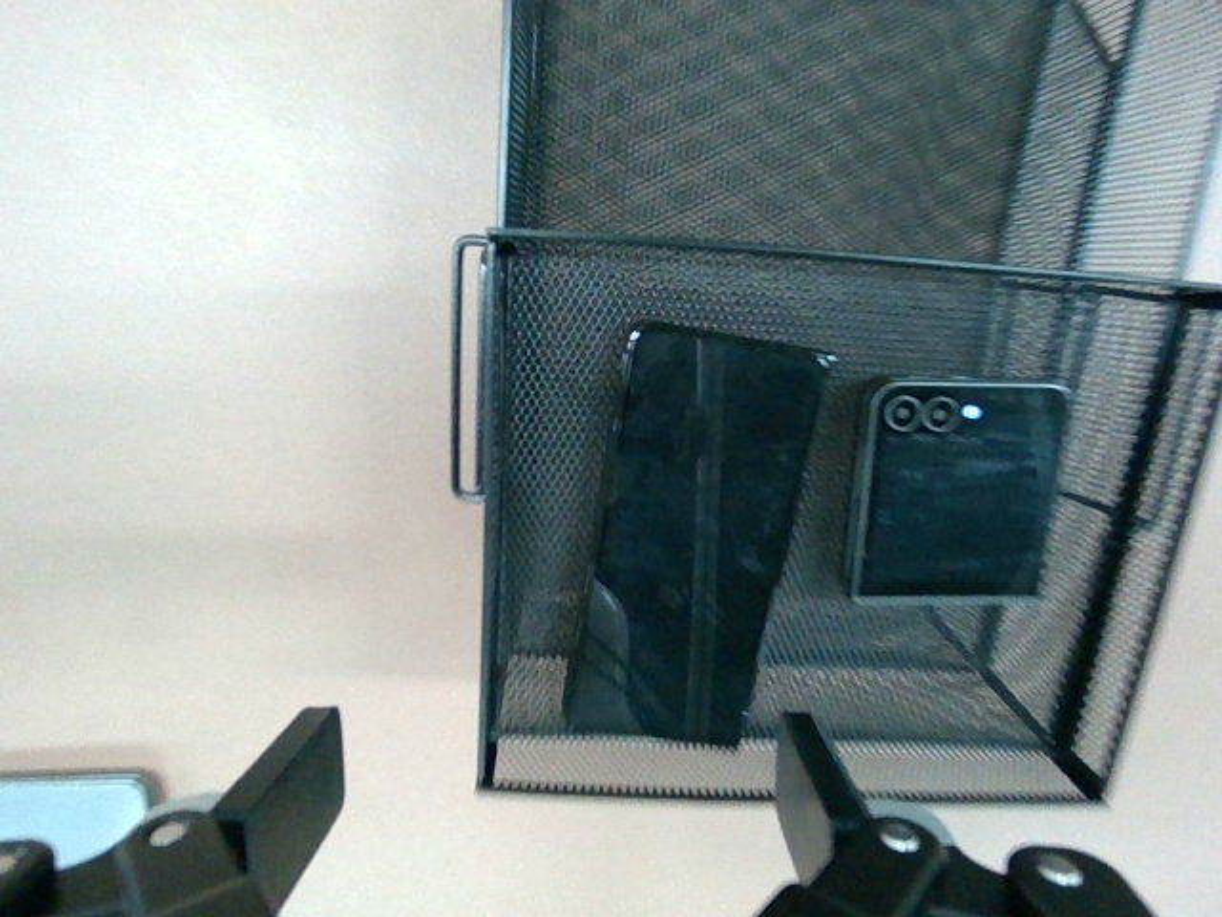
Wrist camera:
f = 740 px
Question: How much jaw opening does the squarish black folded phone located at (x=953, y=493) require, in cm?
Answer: 7.3 cm.

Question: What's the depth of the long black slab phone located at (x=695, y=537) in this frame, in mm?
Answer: 262 mm.

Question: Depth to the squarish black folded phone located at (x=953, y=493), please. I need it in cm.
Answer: 26.0 cm.

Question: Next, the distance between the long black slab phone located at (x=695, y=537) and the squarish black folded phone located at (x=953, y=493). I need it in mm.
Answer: 92 mm.

